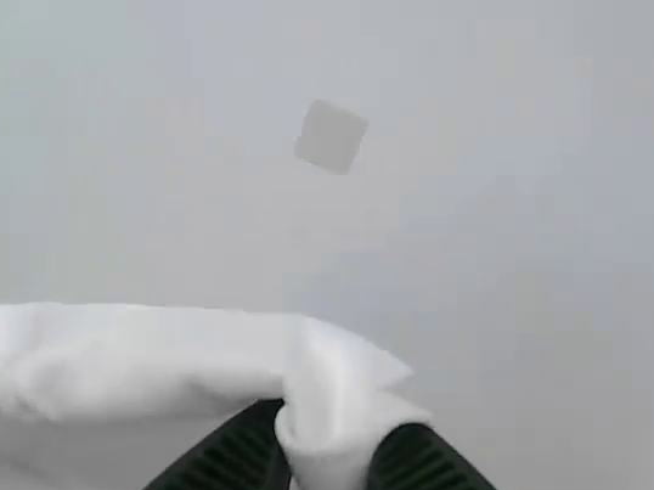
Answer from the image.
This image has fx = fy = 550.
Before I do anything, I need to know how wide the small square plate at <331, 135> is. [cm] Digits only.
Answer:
6.0
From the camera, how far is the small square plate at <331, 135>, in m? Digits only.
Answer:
0.536
